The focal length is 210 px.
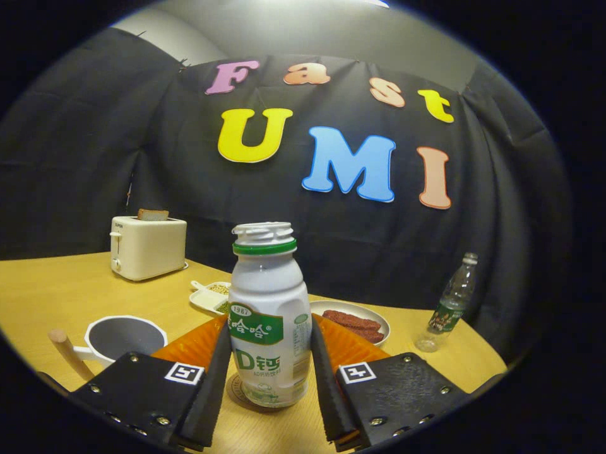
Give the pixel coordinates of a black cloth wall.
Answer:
[54, 157]

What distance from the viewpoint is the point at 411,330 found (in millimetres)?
381

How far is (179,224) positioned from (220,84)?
82.1cm

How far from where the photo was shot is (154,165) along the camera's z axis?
0.770 meters

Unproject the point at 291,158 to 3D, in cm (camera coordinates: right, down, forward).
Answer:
(-3.2, -27.3, 68.5)

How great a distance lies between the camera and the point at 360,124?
64.8 cm

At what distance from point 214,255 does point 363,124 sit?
2.628 ft

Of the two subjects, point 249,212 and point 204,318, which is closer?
point 204,318

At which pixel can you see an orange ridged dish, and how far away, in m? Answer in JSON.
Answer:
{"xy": [187, 347], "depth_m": 0.079}

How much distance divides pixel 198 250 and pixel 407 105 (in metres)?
1.102

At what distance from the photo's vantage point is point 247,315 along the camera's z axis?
98 mm

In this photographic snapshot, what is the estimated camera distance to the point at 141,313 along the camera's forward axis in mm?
254

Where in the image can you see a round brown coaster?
(240, 397)

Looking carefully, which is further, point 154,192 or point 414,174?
point 154,192

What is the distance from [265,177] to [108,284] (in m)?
0.616

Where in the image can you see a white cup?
(124, 337)

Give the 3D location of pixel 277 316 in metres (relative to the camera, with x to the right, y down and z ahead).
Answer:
(-0.012, 0.054, 0.099)

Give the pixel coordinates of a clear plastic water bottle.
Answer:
(449, 306)

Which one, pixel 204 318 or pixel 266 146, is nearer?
pixel 204 318

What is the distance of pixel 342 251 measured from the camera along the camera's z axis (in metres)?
0.681

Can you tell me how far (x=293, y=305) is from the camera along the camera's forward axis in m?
0.104

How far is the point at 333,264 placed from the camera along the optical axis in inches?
27.01

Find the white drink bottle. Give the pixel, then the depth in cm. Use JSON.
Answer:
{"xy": [269, 296], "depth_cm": 10.0}
